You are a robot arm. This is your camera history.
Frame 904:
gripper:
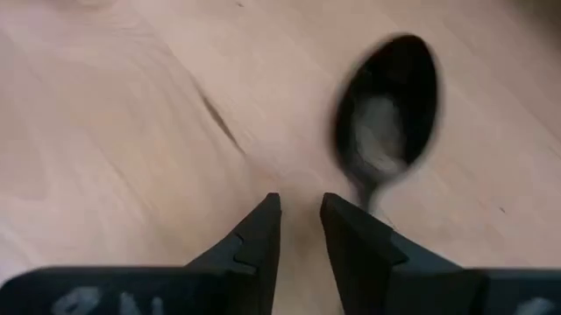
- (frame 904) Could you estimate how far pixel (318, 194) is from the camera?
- about 107 mm
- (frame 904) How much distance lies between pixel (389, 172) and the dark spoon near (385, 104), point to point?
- about 27 mm
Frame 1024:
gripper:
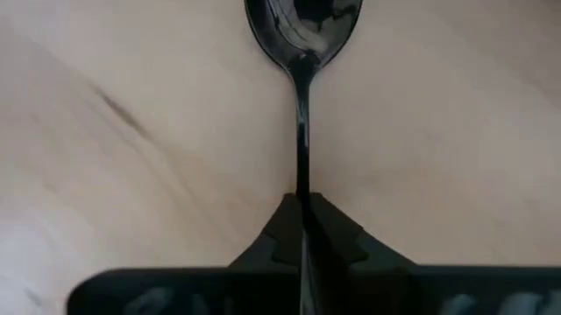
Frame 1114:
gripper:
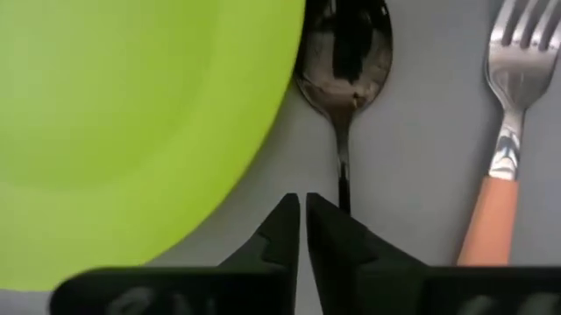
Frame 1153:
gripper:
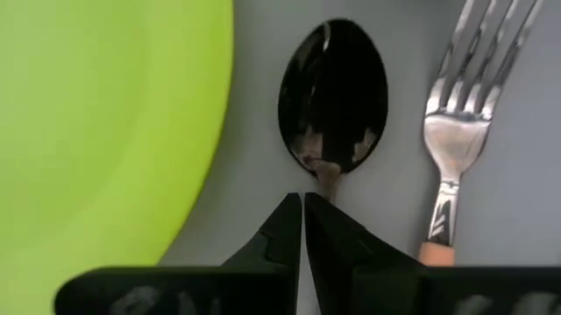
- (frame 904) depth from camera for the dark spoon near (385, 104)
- about 112 mm
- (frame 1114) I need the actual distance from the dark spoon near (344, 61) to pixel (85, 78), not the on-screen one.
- about 124 mm
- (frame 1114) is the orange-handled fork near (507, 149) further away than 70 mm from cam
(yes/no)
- yes
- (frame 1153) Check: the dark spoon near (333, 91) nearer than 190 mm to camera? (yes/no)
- yes
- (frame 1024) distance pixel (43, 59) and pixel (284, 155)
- about 103 mm
